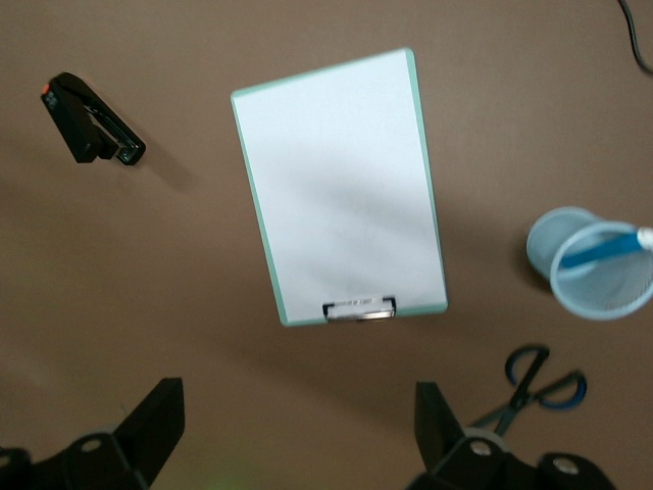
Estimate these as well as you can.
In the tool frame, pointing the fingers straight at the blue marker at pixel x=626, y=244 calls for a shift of 26.8 centimetres right and 4.2 centimetres up.
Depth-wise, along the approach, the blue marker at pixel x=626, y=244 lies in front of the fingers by 17.5 centimetres.
